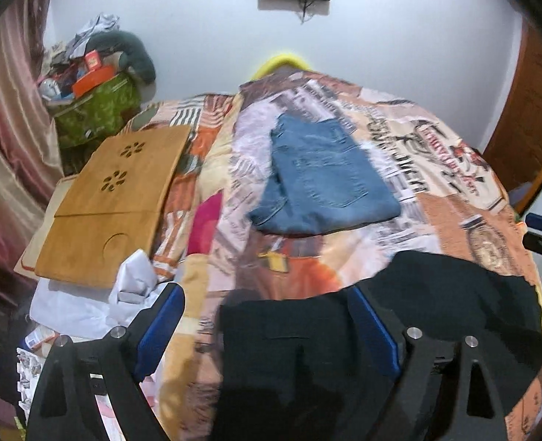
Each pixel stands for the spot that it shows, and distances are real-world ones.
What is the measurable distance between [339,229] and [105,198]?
19.64 inches

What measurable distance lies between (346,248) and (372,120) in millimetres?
429

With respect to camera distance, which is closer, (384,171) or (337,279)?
(337,279)

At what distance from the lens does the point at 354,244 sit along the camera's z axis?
0.329m

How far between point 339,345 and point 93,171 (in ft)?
2.249

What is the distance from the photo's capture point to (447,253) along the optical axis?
0.266 metres

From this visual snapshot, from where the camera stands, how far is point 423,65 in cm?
107.8

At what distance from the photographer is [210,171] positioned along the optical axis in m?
0.429

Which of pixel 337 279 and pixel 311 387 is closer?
pixel 311 387

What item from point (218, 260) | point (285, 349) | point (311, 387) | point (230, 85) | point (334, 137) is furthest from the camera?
point (230, 85)

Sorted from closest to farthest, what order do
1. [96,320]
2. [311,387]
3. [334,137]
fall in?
[311,387]
[96,320]
[334,137]

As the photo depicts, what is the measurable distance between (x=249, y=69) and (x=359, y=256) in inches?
54.55

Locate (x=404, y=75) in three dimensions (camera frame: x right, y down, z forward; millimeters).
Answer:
(976, -1059, 1178)

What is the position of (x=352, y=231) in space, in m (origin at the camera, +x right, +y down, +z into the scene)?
(0.131, 0.018, 0.349)

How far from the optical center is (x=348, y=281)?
27.9 centimetres

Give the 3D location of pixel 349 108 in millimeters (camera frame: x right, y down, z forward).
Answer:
(221, -314, 552)

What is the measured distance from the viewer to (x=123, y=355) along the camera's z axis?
0.056 m

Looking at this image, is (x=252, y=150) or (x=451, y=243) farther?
(x=252, y=150)

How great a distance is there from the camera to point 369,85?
50.54 inches

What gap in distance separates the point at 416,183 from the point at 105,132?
143.3 centimetres

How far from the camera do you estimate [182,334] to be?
19.7cm

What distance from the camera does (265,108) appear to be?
560 mm

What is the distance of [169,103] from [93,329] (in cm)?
87.2
